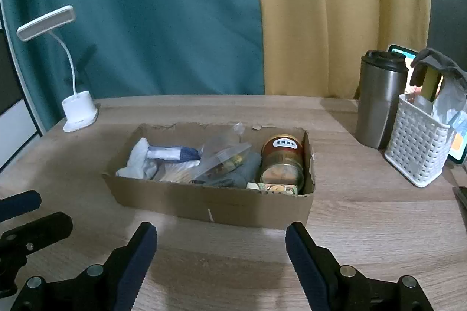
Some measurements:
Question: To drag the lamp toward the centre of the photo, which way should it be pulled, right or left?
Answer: right

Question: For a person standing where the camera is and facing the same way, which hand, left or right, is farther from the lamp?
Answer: right

